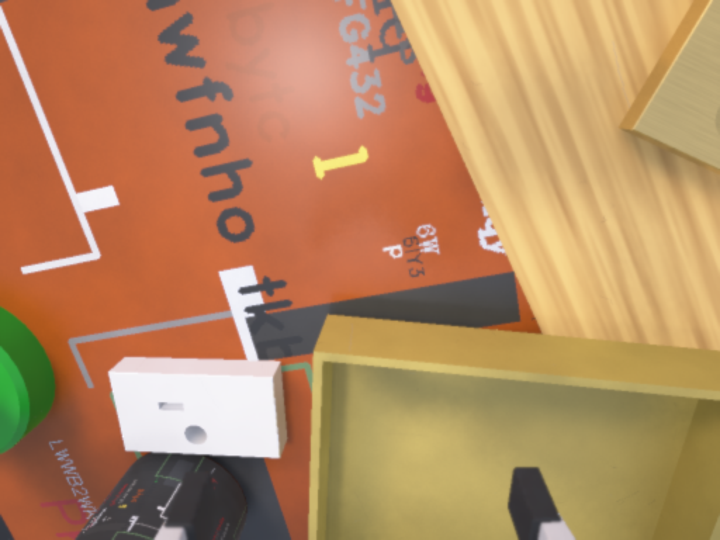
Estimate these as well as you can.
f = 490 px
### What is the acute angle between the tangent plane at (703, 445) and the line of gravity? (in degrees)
about 0°

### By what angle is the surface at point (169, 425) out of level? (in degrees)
about 0°

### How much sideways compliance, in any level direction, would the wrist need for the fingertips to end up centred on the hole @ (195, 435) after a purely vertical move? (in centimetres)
about 11.9 cm

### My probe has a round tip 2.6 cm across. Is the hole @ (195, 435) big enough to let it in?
no

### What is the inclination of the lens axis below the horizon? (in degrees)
about 70°

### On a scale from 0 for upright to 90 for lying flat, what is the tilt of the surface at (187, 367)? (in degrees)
about 1°

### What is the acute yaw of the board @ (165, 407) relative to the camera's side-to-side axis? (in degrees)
about 1°

